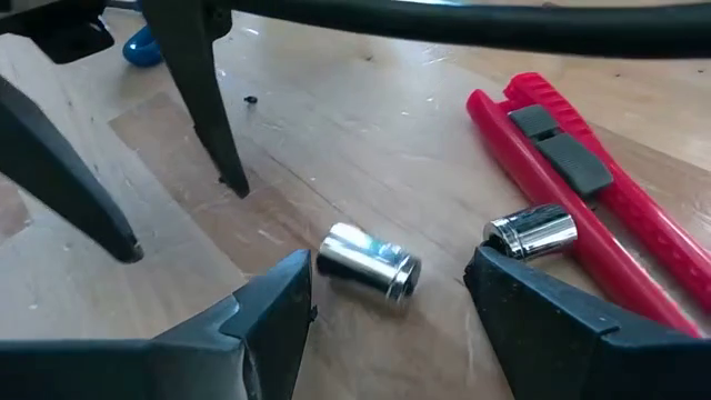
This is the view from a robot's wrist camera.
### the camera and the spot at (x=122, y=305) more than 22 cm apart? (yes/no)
no

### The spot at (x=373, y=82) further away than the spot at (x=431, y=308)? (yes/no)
yes

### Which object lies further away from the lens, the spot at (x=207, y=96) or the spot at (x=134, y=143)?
Between the spot at (x=207, y=96) and the spot at (x=134, y=143), the more distant from the lens is the spot at (x=134, y=143).

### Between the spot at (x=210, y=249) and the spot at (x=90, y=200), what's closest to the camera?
Of the spot at (x=90, y=200) and the spot at (x=210, y=249), the one nearer the lens is the spot at (x=90, y=200).

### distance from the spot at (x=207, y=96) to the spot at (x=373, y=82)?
Taking depth into account, the spot at (x=207, y=96) and the spot at (x=373, y=82) are 8 cm apart.

